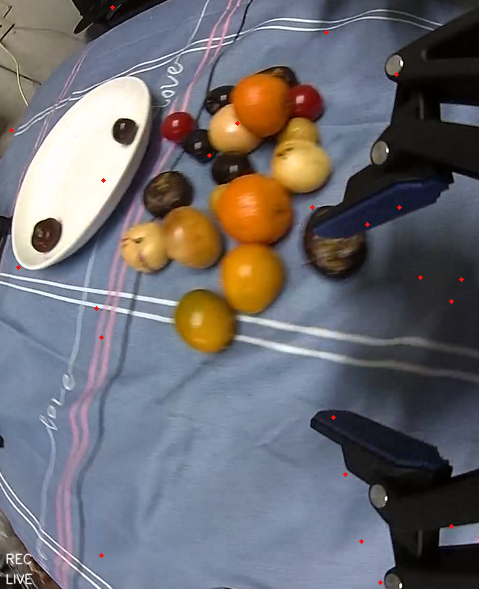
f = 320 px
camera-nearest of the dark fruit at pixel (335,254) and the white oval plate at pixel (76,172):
dark fruit
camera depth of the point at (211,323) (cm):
19.4
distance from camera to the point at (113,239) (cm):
29.0
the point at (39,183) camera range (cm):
37.7
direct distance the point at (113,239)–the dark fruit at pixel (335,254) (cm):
21.0
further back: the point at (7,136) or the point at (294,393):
point at (7,136)
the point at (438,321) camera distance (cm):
15.3
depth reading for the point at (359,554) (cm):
13.8
